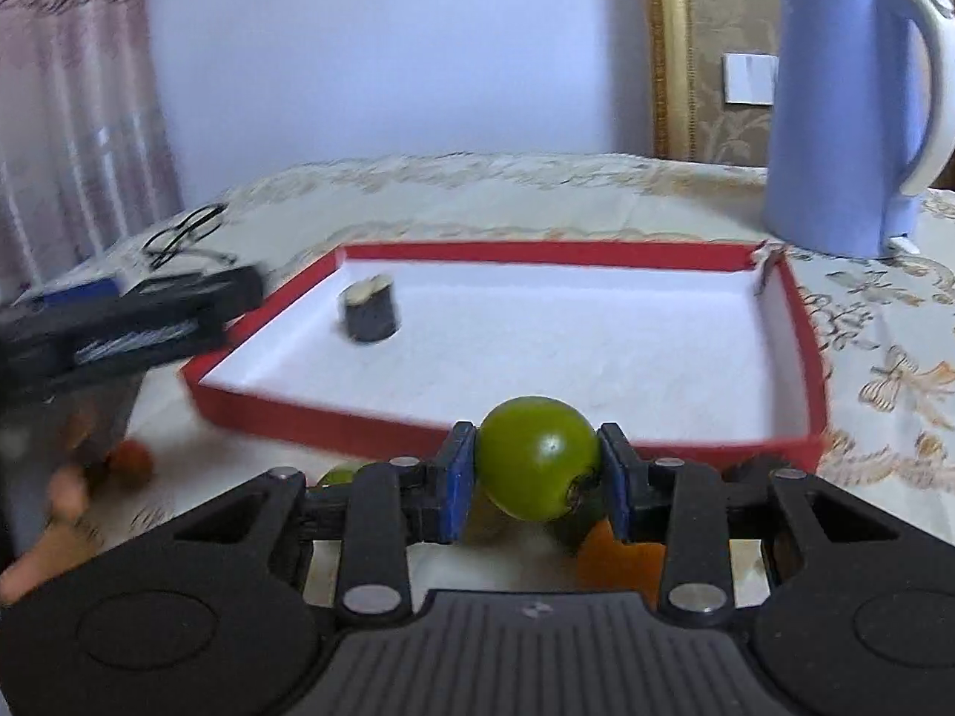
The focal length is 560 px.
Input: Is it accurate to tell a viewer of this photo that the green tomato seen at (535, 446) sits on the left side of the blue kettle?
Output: yes
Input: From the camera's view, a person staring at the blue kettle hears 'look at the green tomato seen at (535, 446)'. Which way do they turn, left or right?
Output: left
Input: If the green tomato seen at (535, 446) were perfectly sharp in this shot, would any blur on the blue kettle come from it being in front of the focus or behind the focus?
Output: behind the focus
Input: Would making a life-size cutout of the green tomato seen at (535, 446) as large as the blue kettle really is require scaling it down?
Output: no
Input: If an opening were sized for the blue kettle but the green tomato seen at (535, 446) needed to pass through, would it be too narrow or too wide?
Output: too wide
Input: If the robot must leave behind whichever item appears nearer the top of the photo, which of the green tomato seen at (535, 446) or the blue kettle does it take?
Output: the green tomato
